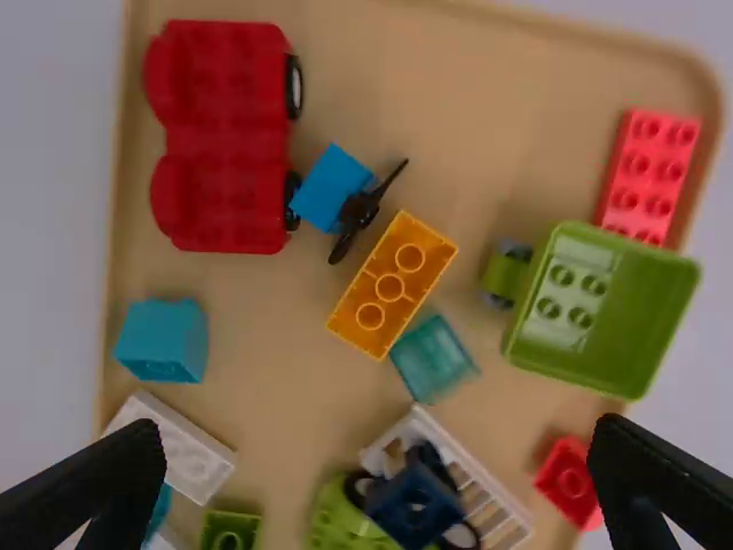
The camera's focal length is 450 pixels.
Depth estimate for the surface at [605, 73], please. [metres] About 0.197m.
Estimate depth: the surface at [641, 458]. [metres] About 0.077m.
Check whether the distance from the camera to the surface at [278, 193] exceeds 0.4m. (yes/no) No.
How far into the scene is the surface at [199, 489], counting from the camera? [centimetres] About 24.1cm.
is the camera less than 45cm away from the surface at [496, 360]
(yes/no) Yes.
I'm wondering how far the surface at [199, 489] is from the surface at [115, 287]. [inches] About 4.6in.
